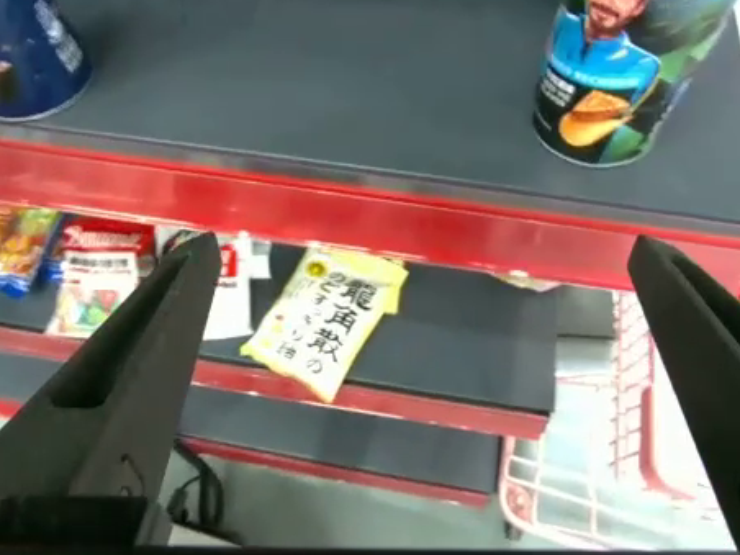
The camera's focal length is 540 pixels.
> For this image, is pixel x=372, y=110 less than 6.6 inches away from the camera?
no
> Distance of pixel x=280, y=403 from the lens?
approx. 40.4 inches
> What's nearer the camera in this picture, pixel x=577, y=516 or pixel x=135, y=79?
pixel x=135, y=79
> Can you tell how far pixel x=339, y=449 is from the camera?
approx. 39.1 inches
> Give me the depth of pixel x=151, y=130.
approx. 11.4 inches
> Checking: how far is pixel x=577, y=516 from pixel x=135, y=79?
approx. 41.3 inches
